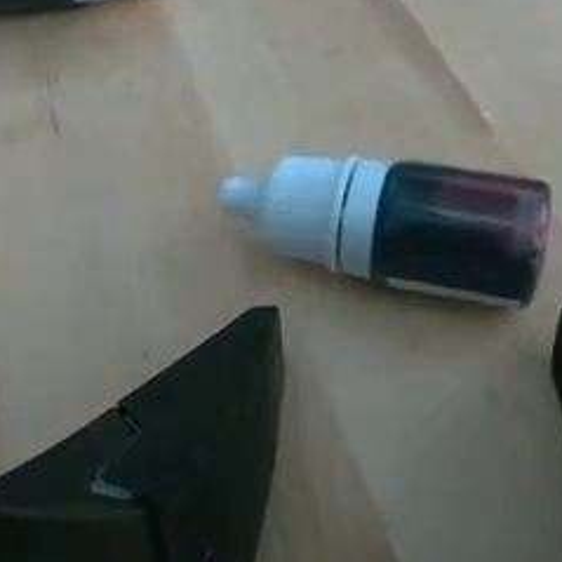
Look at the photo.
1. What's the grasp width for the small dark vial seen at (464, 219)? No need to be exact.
0.02 metres
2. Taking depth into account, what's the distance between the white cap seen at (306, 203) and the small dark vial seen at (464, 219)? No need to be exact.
0.02 metres
